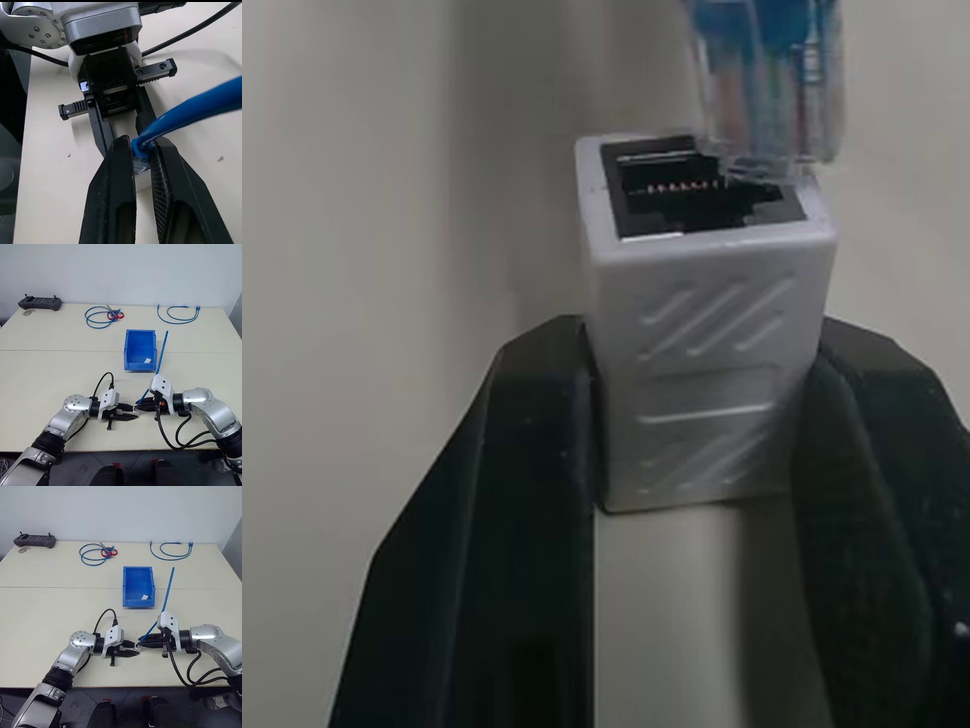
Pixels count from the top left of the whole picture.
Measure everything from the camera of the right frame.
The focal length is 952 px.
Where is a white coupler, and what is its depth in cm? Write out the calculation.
Location: (709, 313)
Edge pixels: (587, 325), (824, 311)
Apparent span = √((824 − 587)² + (325 − 311)²) = 237 px
Real span ≈ 2.0 cm
Depth = focal length × real span / apparent span = 952 × 2.0 / 237 = 8.0 cm
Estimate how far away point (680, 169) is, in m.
0.082
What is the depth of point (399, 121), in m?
0.139
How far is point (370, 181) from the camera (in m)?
0.130
